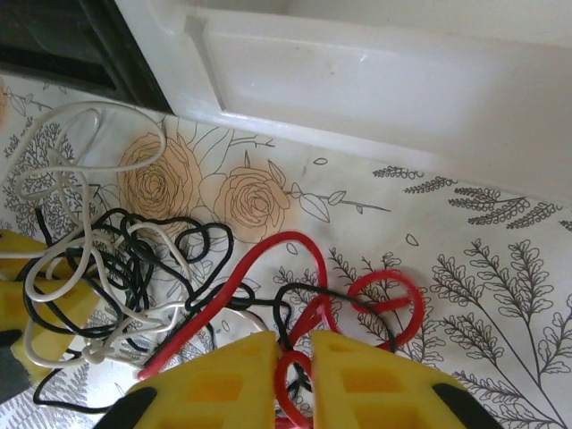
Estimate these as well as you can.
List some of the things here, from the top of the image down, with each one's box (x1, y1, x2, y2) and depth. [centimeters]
- black plastic object: [0, 0, 172, 113]; 8.1 cm
- white plastic container: [116, 0, 572, 205]; 5.6 cm
- white cord: [0, 102, 192, 368]; 14.9 cm
- black cord: [23, 208, 233, 340]; 13.9 cm

